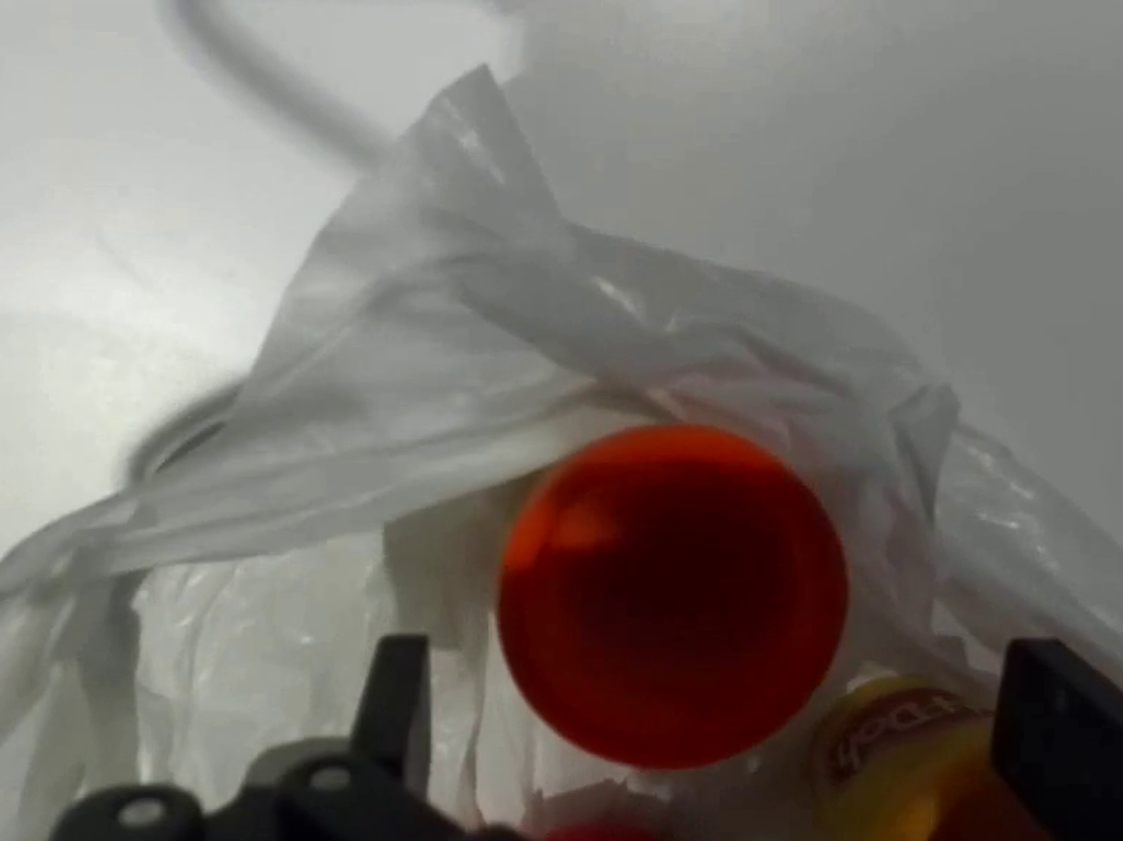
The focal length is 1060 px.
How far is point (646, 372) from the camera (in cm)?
15.4
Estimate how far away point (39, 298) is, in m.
0.190
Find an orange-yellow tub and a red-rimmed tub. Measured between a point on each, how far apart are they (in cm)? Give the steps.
Orange-yellow tub: pixel (917, 811), depth ≈ 17.4 cm
Red-rimmed tub: pixel (671, 596), depth ≈ 15.9 cm
Offset across the image ≈ 5.6 cm
Depth offset = 17.4 - 15.9 = 1.5 cm
Distance = √(offset across the image² + depth offset²) = √(5.6² + 1.5²) = 5.8 cm
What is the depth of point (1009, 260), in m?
0.198
